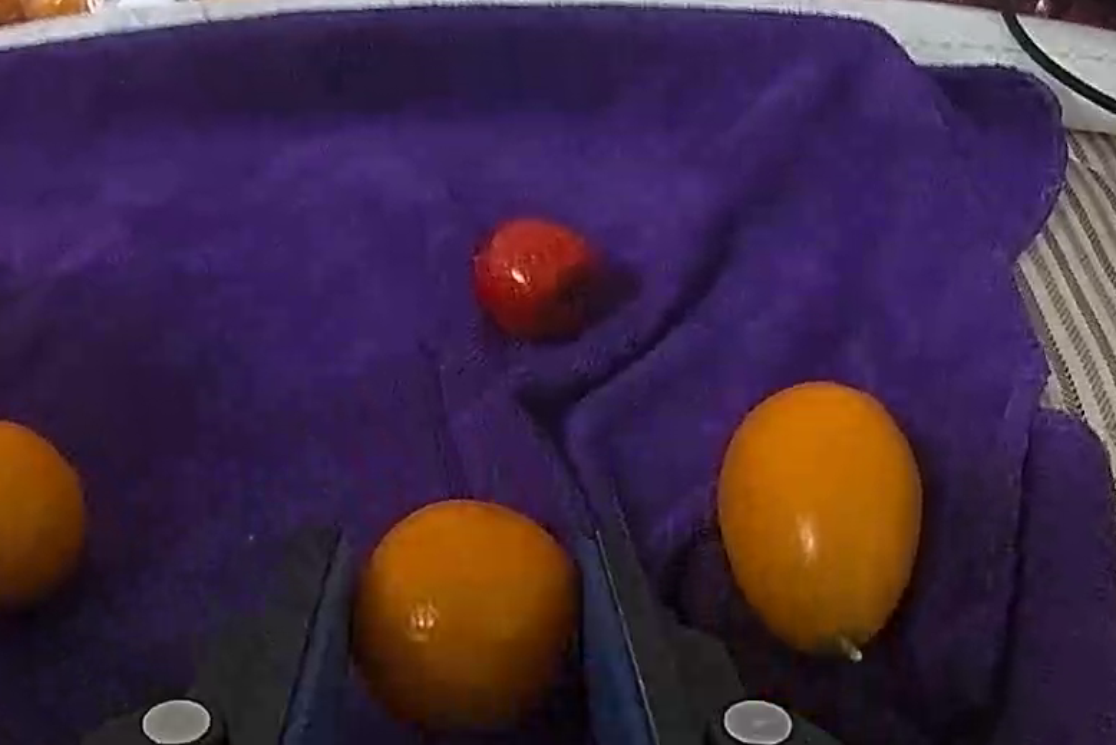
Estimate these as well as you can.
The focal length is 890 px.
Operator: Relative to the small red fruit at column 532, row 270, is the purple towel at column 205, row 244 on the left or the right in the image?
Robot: left
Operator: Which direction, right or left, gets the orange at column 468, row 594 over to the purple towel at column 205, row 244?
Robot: left
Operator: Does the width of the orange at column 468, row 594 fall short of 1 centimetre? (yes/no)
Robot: no
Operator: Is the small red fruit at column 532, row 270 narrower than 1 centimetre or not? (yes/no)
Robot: no
